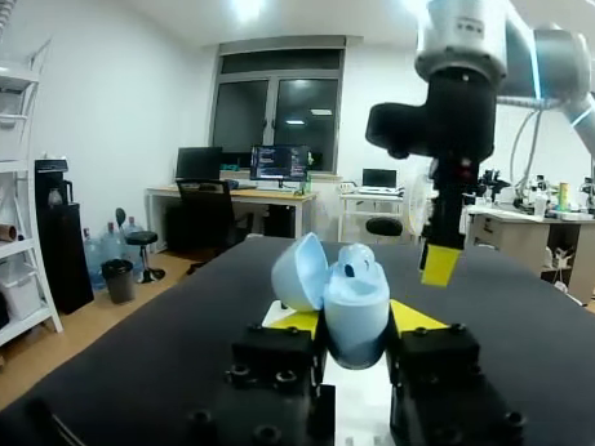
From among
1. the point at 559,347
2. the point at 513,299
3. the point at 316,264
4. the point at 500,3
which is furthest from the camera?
the point at 513,299

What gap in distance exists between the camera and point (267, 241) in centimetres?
71.5

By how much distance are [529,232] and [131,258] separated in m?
2.816

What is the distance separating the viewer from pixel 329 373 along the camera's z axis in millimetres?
224

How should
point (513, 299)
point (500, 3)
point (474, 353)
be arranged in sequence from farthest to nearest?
point (513, 299), point (500, 3), point (474, 353)

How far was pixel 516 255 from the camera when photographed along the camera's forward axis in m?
1.184

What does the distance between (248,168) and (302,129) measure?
0.760 m

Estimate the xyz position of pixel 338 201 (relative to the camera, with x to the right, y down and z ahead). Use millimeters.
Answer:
(409, -211, 2670)

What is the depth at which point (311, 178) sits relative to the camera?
8.995ft

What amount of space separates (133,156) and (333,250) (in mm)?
2338

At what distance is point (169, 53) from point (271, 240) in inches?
106.31

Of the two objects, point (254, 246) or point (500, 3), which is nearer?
point (500, 3)

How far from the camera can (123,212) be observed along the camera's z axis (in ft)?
6.288

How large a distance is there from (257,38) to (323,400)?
10.744ft

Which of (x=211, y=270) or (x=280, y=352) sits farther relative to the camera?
(x=211, y=270)

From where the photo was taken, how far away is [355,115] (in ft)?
8.529

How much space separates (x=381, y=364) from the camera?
0.754 feet

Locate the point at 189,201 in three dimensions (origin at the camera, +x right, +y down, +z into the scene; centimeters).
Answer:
(-80.0, -13.8, 187.5)

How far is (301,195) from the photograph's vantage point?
7.248 feet

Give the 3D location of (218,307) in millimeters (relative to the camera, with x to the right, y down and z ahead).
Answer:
(-113, 117, 357)

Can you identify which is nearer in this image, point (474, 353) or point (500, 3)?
point (474, 353)

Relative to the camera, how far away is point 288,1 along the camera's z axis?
180.9cm

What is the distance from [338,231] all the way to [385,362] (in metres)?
2.396
